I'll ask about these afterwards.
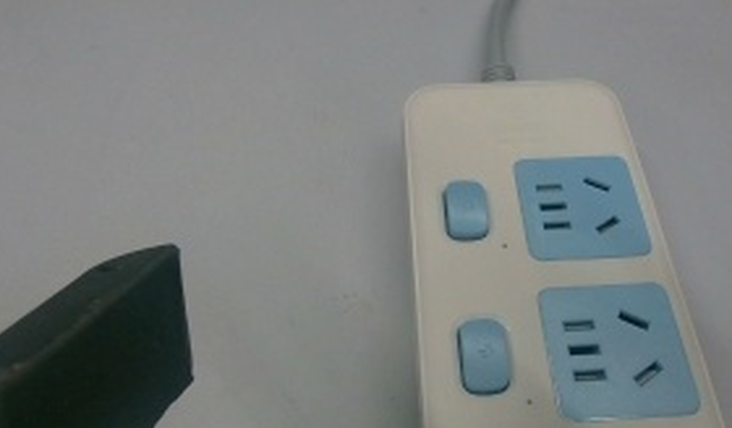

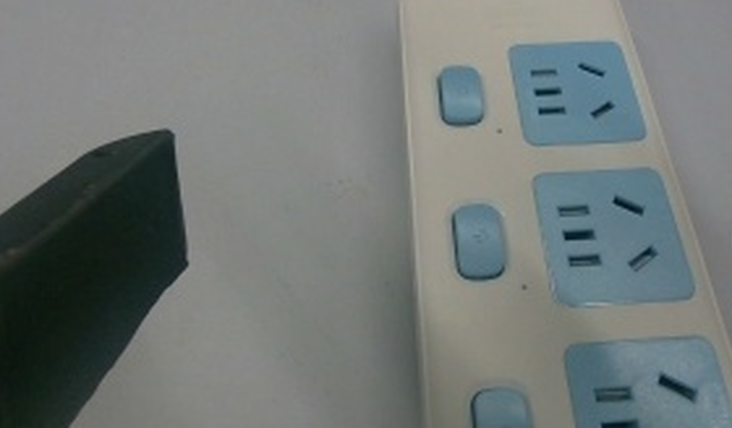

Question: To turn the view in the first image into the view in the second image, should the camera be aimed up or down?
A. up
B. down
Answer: B

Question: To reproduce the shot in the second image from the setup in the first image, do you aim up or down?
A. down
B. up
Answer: A

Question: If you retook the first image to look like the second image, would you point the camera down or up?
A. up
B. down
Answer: B

